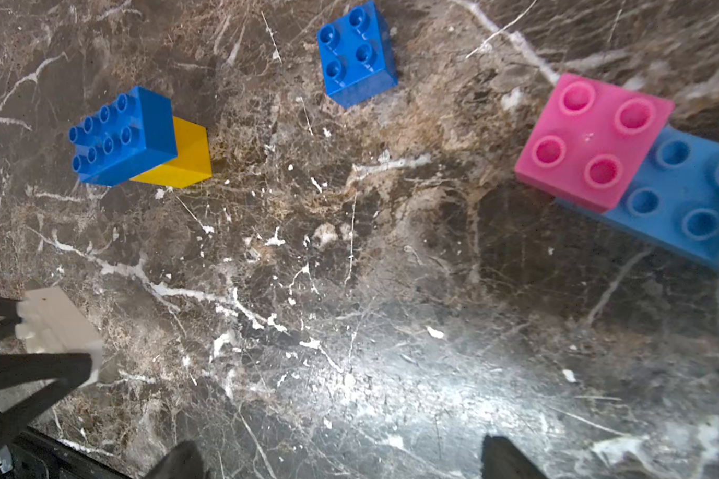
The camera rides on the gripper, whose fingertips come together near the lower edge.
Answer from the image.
How far the fingers are from the pink brick at pixel (x=594, y=139)? [m] Reply in plain English.
Distance is 0.117 m.
Give me the side offset to the small blue brick at pixel (x=355, y=52), measured from the fingertips. [m] Reply in plain English.
For the small blue brick at pixel (x=355, y=52): 0.004 m to the right.
What move do the gripper fingers need, in their own frame, to reach the long blue brick at pixel (x=689, y=201)? [m] Reply in plain English.
0.112 m to the right, 0.052 m up and 0.048 m forward from the fingertips.
As the gripper's camera sees it, which way, up or down, to aim at the small blue brick at pixel (x=355, y=52)? Reply in plain English.
Up in the wrist-cam view.
Measured only along the gripper's pointing direction, how far away from the fingertips is the small blue brick at pixel (x=355, y=52)? [m] Reply in plain English.
About 0.121 m along the axis.
